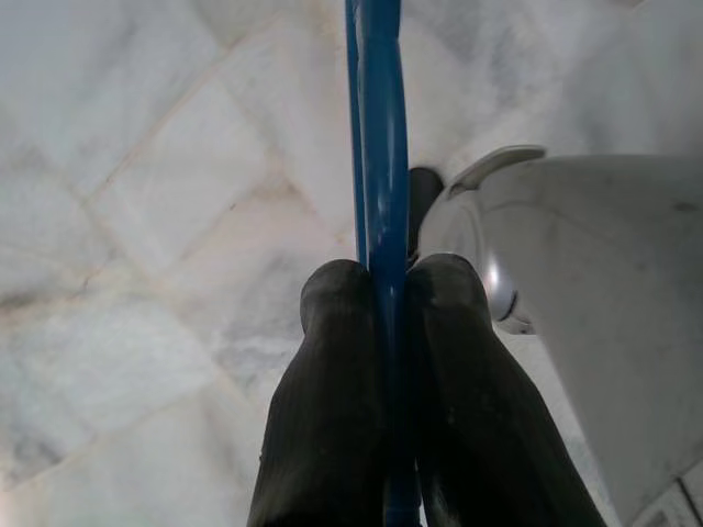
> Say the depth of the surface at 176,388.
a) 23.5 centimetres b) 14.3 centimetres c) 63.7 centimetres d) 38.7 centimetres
c
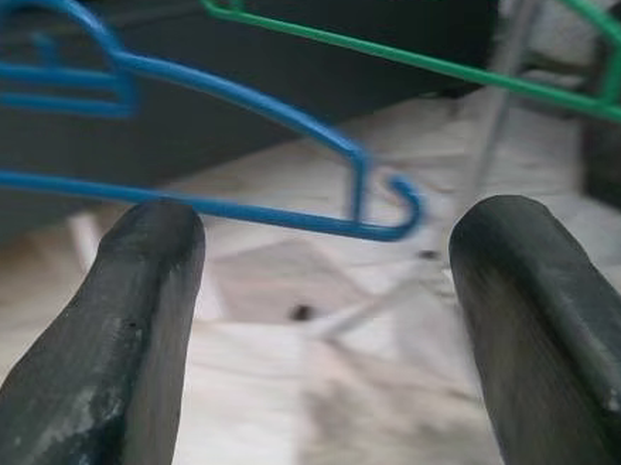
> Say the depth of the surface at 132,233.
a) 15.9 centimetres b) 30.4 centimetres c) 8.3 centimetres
c
